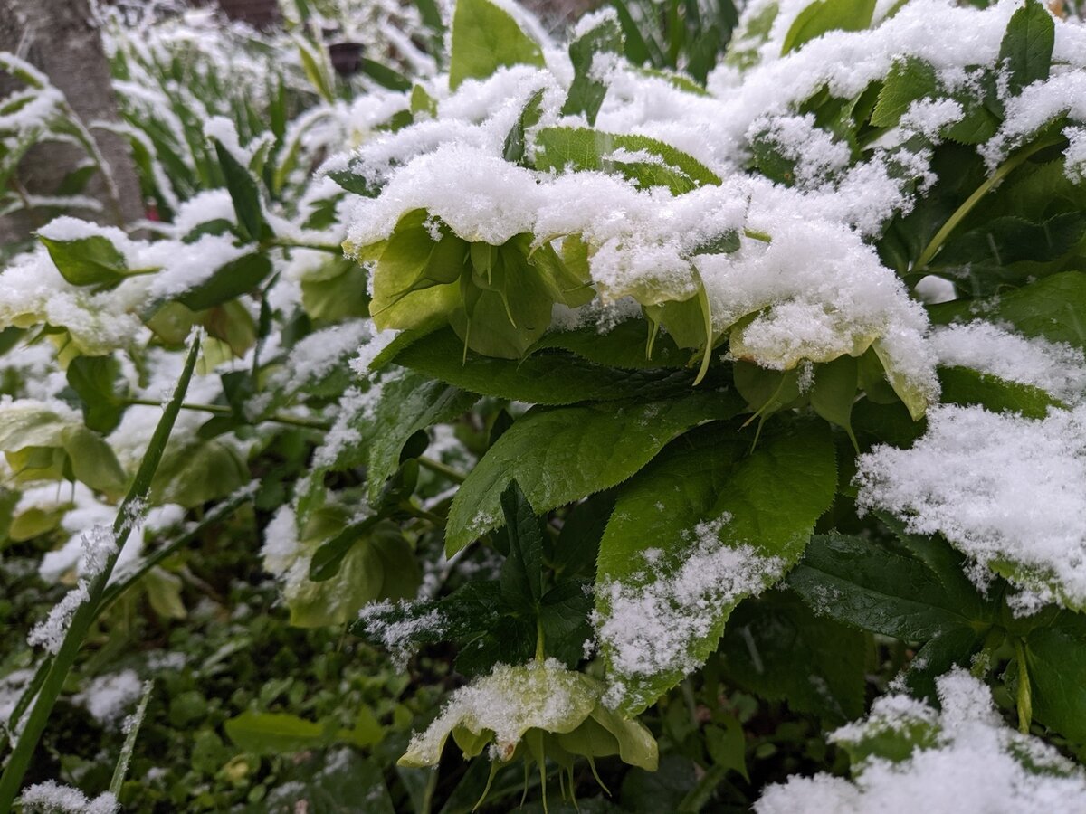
Can you tell how far the plant stem seen at column 298, row 421 is from the camera? Reply in plain English.

Roughly 11.6 inches from the viewpoint.

Depth check: is the point at column 460, row 193 in front of the green leaf seen at column 534, row 373 from the camera's point of view?

Yes

How long would a straight line from the point at column 961, row 50 to the plant stem seen at column 298, row 421 be? Reply in plain English.

It's about 8.3 inches.

Depth of the point at column 961, row 50 from the viewer? Reply in plain English.

Close to 8.2 inches.

Identify the one closer to the camera: the point at column 773, row 512 or the point at column 928, row 260. Reply in plain English.

That's the point at column 773, row 512.

Between the green leaf seen at column 534, row 373 and the point at column 773, row 512, how far is it? Reply in plain English.

That's roughly 2.3 inches.

Between the point at column 460, row 193 and the point at column 928, row 260, what's the distance? Reply in plain English.

The distance is about 4.6 inches.

